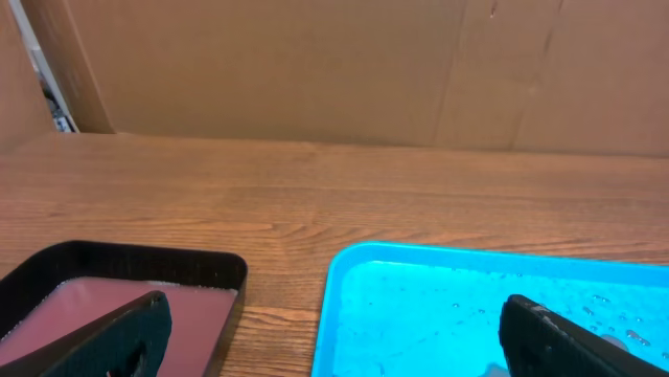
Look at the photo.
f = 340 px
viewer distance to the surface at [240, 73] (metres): 0.57
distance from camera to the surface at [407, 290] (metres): 0.32
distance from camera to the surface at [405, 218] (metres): 0.42
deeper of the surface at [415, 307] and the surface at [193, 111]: surface at [193, 111]
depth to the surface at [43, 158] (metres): 0.53
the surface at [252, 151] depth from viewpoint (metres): 0.58
